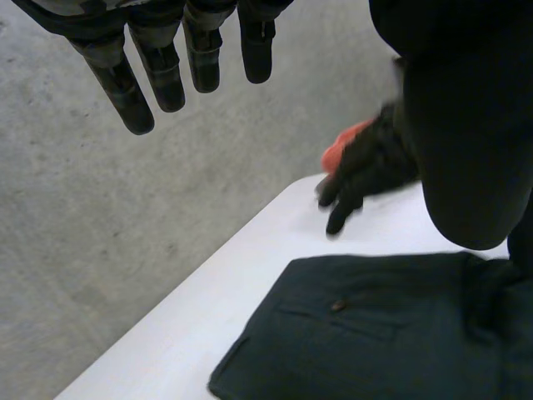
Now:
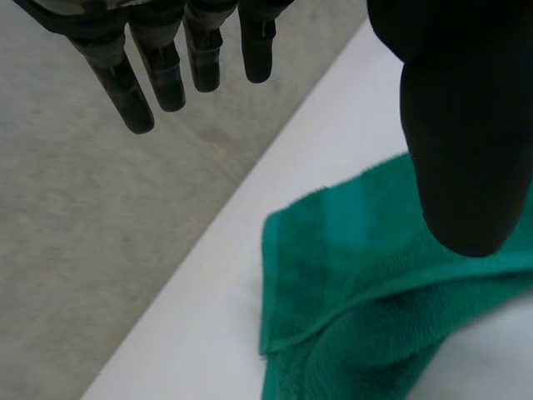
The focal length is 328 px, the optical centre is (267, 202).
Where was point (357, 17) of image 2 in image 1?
[266, 196]
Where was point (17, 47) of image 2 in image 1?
out of view
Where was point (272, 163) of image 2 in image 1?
[138, 343]
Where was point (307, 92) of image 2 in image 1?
[203, 259]
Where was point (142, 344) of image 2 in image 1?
out of view
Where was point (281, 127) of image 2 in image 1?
[168, 292]
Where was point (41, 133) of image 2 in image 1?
out of view
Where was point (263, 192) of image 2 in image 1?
[111, 384]
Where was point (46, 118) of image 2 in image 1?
out of view
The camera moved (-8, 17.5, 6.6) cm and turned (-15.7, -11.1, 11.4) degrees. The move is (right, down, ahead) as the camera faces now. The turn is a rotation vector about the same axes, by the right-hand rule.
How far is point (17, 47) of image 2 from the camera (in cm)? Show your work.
In image 1: out of view, so can't triangulate
Depth: about 46.3 cm
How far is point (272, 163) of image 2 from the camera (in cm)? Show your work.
In image 1: (138, 343)
Lens distortion: small
Without the rotation = (138, 343) rotated by (15.7, 11.1, -11.4) degrees = (232, 256)
Shift in y = 256 - 163 = 93 px
Pixels from centre = 256 - 202 = 54 px
Depth = (focal length * move down - pixels from centre * move ahead) / shift = (328 * 17.5 - 54 * 6.6) / 93 = (5740 - 356.4) / 93 = 5383.6 / 93 = 57.9 cm
